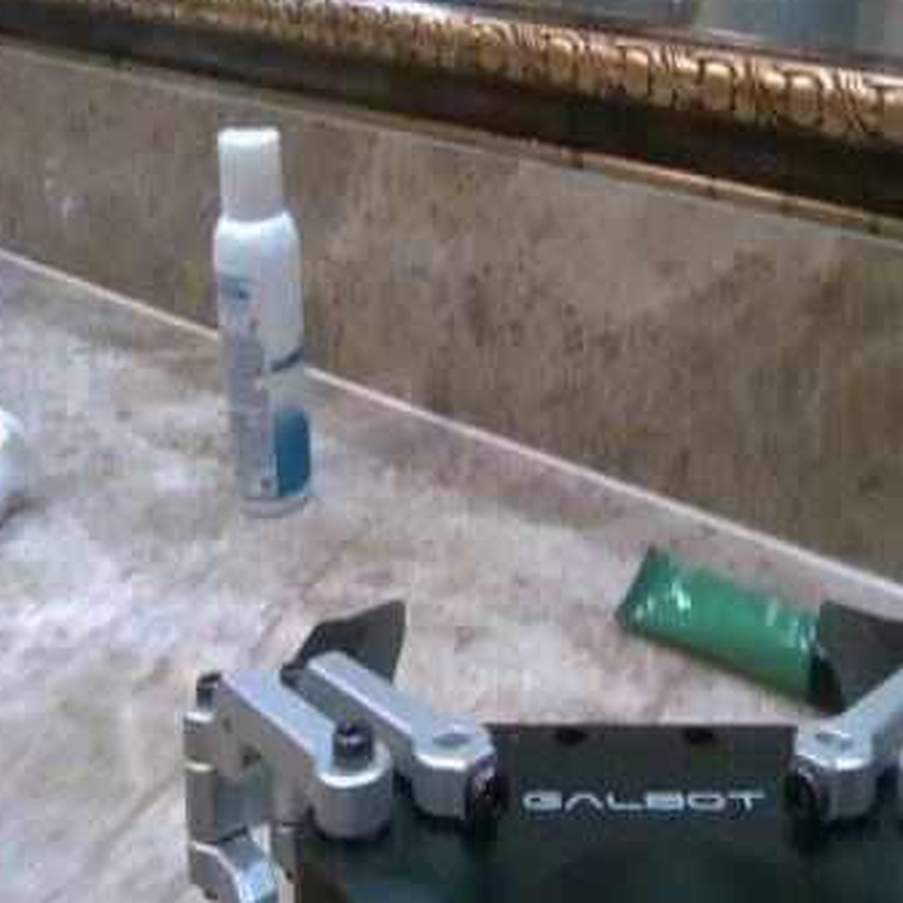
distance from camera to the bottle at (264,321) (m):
0.405
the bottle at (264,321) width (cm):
3.7
